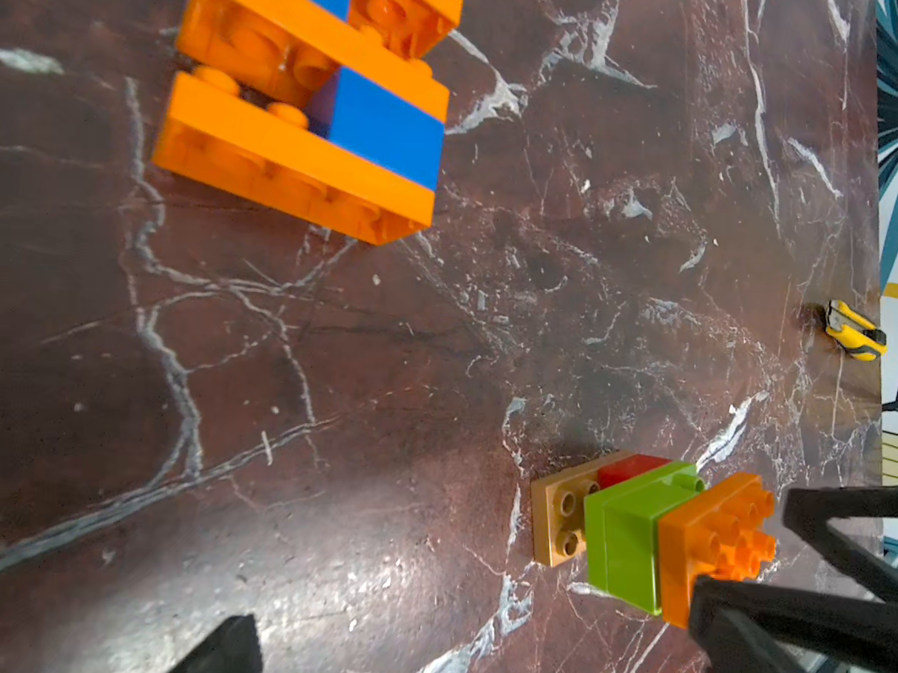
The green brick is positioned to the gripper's right.
